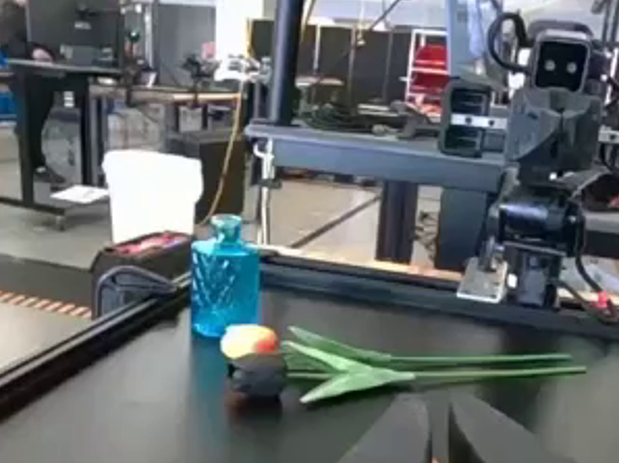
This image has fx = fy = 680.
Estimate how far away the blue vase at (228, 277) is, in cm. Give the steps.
Actual size ≈ 6.0 cm
Opposite edges: (192, 277), (258, 277)
Size in the image = 258 − 192 = 66 px
Depth = focal length × actual size ÷ size in the image = 680 × 6.0 ÷ 66 = 61.8 cm
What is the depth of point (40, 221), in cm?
413.6
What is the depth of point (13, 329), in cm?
261.4
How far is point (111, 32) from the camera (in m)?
3.847
